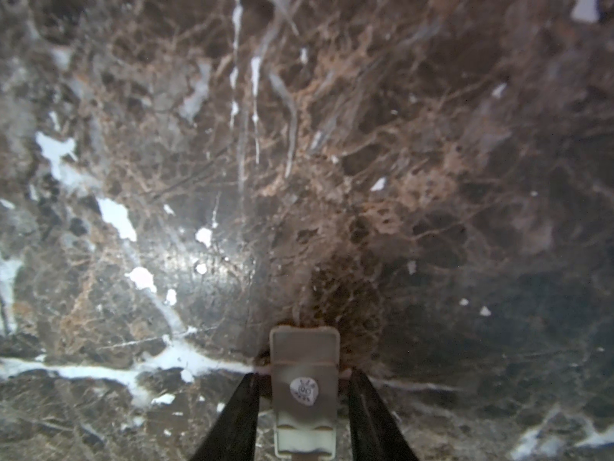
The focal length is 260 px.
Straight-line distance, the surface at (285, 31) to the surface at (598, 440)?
171mm
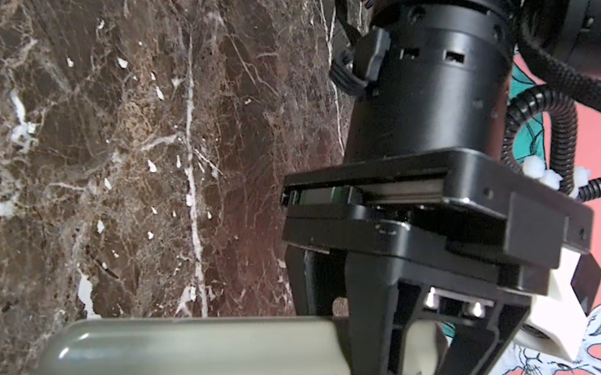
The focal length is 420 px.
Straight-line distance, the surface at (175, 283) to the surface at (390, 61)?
219mm
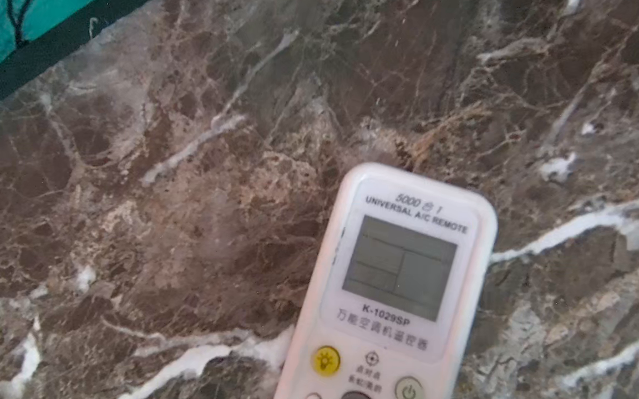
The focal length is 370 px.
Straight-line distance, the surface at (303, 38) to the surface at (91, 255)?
116mm
